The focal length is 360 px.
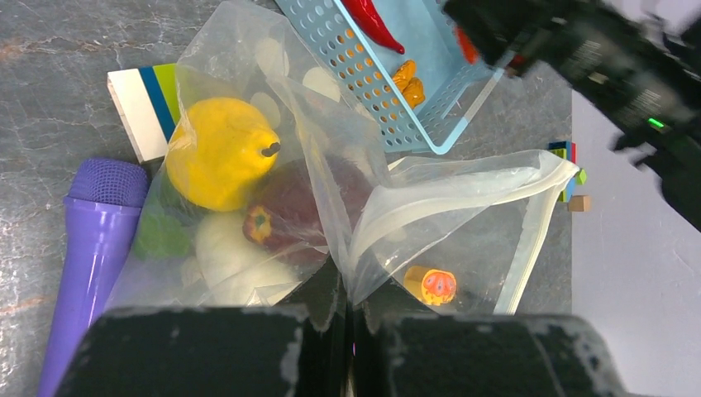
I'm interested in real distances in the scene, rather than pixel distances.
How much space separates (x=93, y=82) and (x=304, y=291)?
27.3 cm

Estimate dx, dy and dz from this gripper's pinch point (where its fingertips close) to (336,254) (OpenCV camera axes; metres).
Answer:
(-0.004, -0.002, -0.043)

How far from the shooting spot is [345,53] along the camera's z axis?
1.083 ft

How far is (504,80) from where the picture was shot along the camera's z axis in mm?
581

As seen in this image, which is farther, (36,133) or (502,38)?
(502,38)

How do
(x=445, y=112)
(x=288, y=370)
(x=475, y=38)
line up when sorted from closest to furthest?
(x=288, y=370)
(x=475, y=38)
(x=445, y=112)

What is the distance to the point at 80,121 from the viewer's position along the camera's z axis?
0.843 feet

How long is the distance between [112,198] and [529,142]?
0.615m

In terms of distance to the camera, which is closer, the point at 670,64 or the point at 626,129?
the point at 670,64

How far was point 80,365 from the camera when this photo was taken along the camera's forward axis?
0.031 meters

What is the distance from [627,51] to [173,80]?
1.106ft

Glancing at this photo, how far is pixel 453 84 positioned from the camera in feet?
1.521

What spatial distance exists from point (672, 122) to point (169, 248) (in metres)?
0.378

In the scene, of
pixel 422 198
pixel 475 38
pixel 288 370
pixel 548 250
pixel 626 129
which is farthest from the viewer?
pixel 548 250

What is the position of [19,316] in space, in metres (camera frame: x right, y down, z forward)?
(-0.226, 0.078, 0.238)

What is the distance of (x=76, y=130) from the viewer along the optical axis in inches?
10.07

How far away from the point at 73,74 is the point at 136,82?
0.047 meters

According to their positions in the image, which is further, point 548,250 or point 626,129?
point 548,250

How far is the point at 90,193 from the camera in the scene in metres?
0.227

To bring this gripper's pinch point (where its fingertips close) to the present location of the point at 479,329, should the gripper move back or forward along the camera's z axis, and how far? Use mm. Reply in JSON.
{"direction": "back", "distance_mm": 116}

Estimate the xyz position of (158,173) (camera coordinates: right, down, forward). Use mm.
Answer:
(-148, -20, 266)

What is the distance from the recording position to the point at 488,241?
0.516 metres

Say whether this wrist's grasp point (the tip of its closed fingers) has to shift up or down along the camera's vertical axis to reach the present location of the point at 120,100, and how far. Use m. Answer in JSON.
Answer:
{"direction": "up", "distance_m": 0.088}

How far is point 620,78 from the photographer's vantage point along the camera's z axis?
26.6 centimetres

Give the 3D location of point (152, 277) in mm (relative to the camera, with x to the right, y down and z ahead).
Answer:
(-144, 55, 251)

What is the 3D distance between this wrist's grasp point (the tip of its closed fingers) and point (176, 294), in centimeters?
16.9

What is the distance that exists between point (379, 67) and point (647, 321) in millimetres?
697
